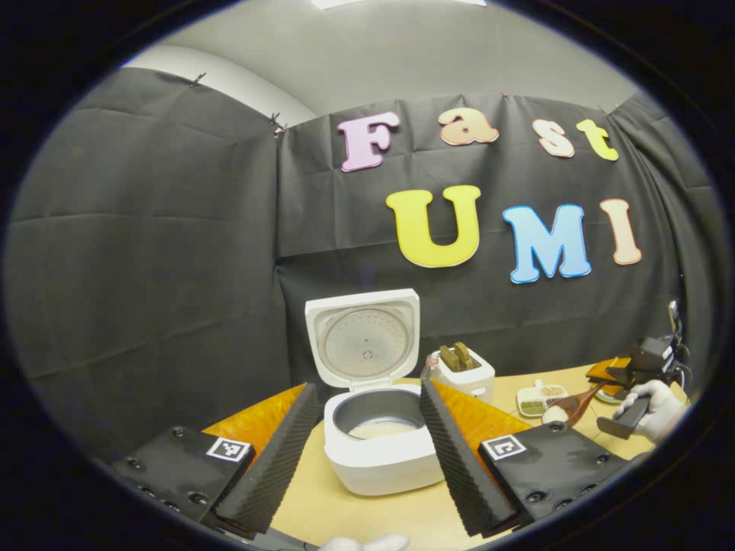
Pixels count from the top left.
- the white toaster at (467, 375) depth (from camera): 55 cm
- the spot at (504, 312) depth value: 80 cm
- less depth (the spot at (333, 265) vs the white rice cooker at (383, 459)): the white rice cooker at (383, 459)
